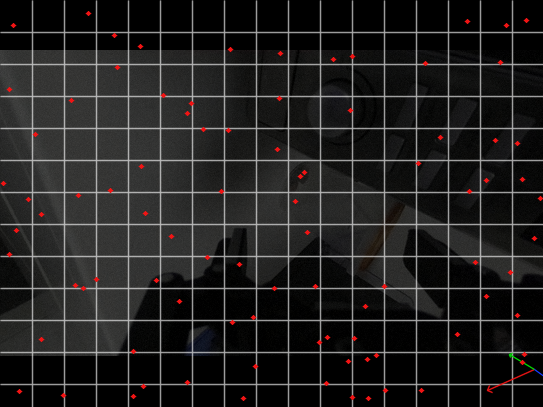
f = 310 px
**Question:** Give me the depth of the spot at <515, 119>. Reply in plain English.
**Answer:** Somewhere near 13.4 centimetres.

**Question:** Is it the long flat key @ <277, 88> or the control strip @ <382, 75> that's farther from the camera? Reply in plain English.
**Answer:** That's the long flat key.

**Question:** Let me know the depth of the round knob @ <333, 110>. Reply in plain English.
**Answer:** I'd say 18.1 centimetres.

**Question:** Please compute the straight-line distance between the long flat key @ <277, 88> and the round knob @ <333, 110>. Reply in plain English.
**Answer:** Looks like 5.0 centimetres.

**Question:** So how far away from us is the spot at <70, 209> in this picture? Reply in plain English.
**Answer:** That's 17.7 centimetres.

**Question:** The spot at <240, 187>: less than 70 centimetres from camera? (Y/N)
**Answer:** Y

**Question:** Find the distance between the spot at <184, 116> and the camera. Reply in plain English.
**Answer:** About 20.9 centimetres from the camera.

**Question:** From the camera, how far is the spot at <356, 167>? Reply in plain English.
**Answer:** That's 19.6 centimetres.

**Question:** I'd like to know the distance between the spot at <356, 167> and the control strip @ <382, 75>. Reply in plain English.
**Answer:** Looks like 5.5 centimetres.

